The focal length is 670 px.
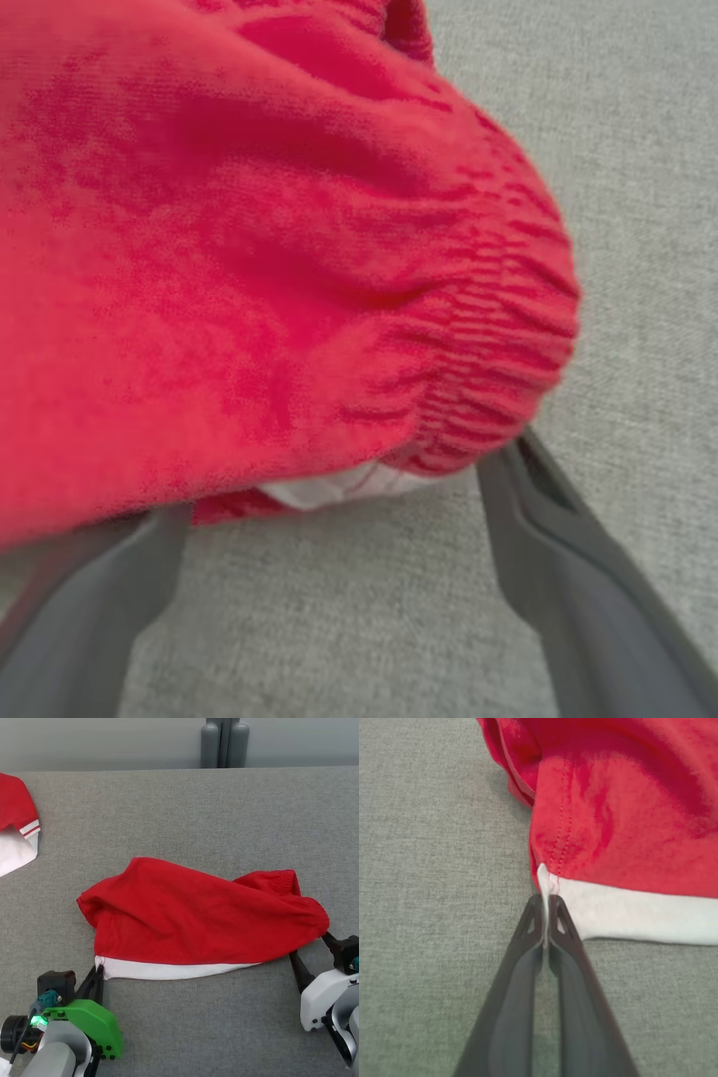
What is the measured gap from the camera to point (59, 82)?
8.6cm

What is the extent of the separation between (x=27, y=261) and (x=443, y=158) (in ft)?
0.195

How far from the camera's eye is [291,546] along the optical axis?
0.111 meters

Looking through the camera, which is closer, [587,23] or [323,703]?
[323,703]

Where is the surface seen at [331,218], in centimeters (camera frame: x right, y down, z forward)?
(-0.4, -1.8, 8.5)

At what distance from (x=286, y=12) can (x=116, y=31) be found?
0.023 metres

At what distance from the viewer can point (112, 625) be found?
2.85 inches

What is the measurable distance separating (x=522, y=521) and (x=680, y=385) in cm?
6.7

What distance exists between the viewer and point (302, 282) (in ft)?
0.287

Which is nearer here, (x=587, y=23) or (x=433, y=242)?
(x=433, y=242)

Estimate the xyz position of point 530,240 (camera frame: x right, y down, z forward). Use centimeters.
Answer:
(2.1, -1.5, 8.6)

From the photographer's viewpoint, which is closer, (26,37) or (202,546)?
(26,37)

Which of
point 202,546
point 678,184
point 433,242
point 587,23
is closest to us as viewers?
point 433,242

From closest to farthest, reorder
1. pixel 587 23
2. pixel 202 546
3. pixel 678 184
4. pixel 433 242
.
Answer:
1. pixel 433 242
2. pixel 202 546
3. pixel 678 184
4. pixel 587 23

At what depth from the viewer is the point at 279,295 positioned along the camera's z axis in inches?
3.48

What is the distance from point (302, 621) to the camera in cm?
10.4

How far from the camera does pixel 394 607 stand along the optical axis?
0.106 m

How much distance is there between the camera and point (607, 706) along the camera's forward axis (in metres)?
0.066

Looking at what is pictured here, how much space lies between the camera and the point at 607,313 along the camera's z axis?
145mm

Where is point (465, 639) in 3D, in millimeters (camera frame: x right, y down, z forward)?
(16, 43, 105)

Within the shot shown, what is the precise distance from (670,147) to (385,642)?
0.492ft

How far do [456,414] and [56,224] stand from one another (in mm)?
61

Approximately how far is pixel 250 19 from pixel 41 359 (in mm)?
55
